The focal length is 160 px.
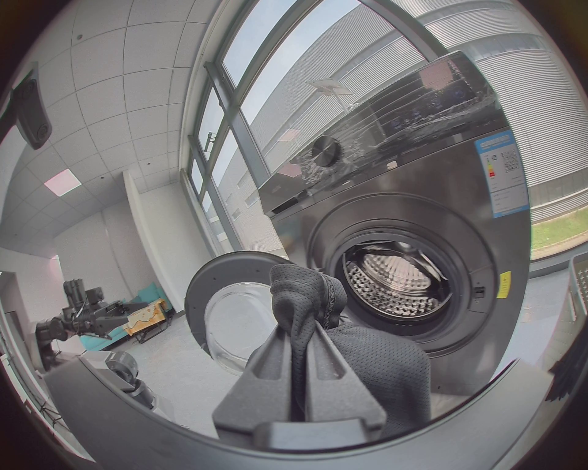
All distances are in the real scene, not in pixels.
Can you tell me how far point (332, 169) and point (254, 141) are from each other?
142.7 centimetres

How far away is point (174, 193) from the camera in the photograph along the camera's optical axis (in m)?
3.324

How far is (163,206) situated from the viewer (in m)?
3.107

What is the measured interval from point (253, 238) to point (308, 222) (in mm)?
1930

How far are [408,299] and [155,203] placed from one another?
15.107 ft

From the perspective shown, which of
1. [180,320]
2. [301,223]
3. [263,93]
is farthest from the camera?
[180,320]

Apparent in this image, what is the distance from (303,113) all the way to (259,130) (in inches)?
21.96

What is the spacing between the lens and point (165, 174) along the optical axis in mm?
2903

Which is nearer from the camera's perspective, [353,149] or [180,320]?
[353,149]

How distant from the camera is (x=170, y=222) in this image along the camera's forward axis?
314.3cm

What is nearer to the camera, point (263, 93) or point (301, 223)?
point (301, 223)

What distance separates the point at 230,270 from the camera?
0.413 meters

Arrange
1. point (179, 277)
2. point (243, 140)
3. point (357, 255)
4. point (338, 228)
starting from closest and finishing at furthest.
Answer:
point (338, 228)
point (357, 255)
point (243, 140)
point (179, 277)

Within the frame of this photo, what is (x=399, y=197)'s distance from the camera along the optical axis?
0.745ft

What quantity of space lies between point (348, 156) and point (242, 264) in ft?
1.183

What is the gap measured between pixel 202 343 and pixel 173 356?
1510 millimetres

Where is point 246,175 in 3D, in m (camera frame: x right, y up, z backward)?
(-0.559, 0.685, -1.741)

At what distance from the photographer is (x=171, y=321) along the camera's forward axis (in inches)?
85.61

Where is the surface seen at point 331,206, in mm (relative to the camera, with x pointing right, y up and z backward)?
(76, 60, -325)

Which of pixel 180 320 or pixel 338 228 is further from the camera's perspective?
pixel 180 320

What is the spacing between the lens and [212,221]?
10.594 feet

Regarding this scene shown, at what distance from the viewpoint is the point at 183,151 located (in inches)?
103.54

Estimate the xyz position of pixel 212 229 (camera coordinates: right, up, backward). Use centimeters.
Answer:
(-188.6, 13.1, -338.0)
